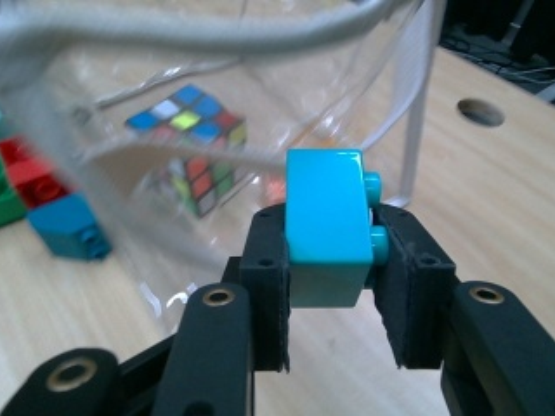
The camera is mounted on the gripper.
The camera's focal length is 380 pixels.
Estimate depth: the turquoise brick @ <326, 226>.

About 88mm.

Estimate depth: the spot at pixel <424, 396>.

About 202mm.

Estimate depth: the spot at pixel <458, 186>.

About 311mm.

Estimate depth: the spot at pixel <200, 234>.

About 263mm.

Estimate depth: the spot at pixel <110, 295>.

About 231mm.

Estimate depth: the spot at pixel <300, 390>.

About 201mm.

